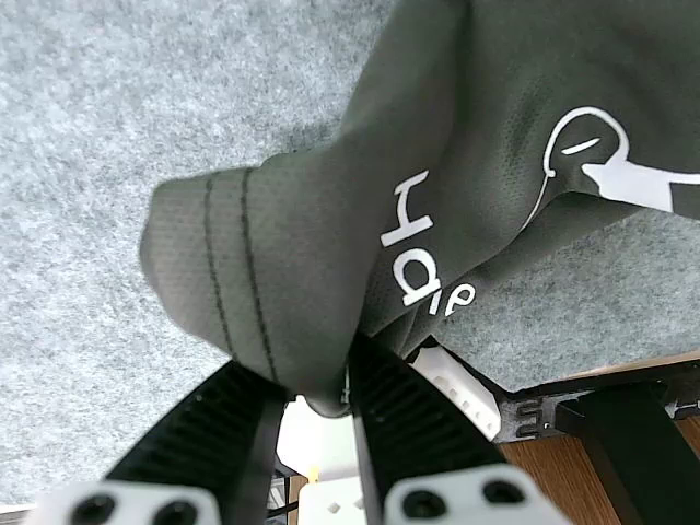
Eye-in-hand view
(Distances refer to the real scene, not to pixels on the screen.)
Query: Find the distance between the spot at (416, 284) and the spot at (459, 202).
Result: 0.029 m
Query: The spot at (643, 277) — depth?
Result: 0.189 m
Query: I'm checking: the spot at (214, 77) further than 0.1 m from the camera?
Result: yes
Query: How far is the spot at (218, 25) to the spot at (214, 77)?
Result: 0.016 m
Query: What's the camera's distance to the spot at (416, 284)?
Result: 0.144 m
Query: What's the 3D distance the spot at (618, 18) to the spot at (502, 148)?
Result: 0.045 m
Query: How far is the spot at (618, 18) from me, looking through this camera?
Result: 0.136 m
